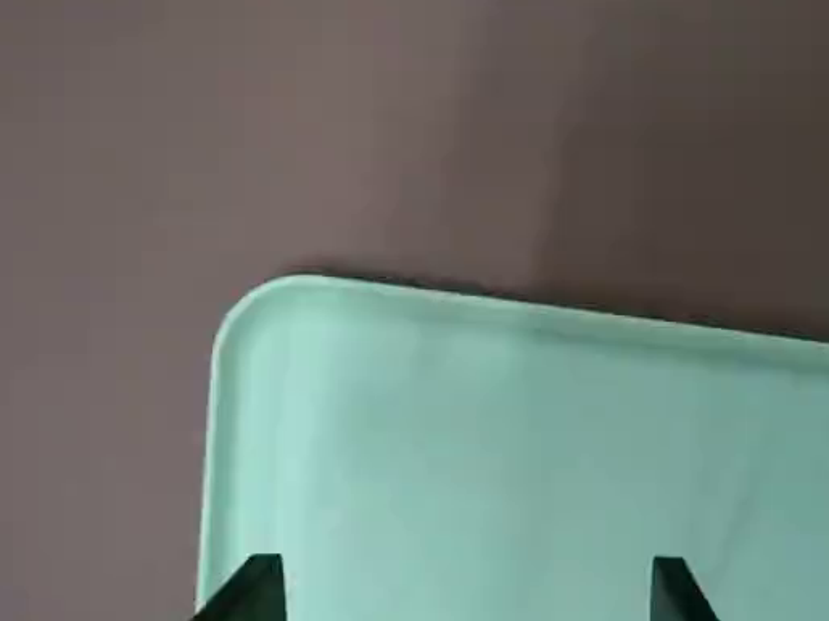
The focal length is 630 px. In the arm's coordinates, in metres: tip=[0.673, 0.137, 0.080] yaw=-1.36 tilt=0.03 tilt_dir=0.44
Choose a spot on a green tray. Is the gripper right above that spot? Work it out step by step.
Green tray: pixel (630, 485)
Where the gripper would land: (487, 478)
Offset right in the image ≈ 0.053 m
Offset up in the image ≈ -0.002 m
Image right, in the arm's axes = (cos(yaw), sin(yaw)) = (cos(-1.36), sin(-1.36)) = (0.209, -0.978)
Image up, in the arm's axes = (-sin(yaw), cos(yaw)) = (0.978, 0.209)
Move = offset right × image right + offset up × image up = 0.053 × (0.209, -0.978) + (-0.002) × (0.978, 0.209) = (0.009, -0.052) m
Goal = tip + move = (0.673, 0.137) + (0.009, -0.052) = (0.682, 0.085) m
Length of the move = √(0.009² + (-0.052)²) = 0.053 m
Lined up (within 0.02 m)? 0.053 ≥ 0.02, so no
